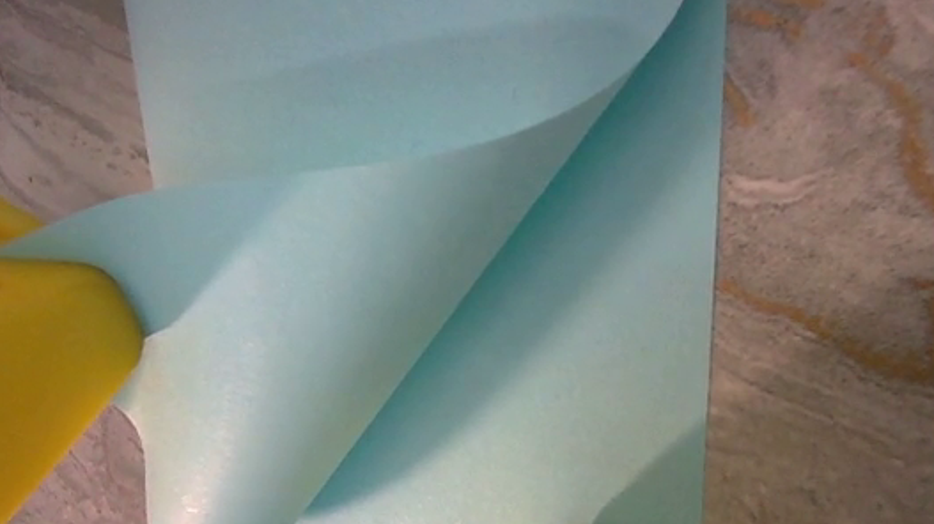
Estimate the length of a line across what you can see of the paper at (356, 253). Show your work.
Actual size: about 7.9 cm
Edge pixels: (4, 253), (711, 253)
Apparent size = 711 - 4 = 707 px
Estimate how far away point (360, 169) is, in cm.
7.5
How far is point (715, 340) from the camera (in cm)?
7.6
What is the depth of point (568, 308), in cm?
8.4
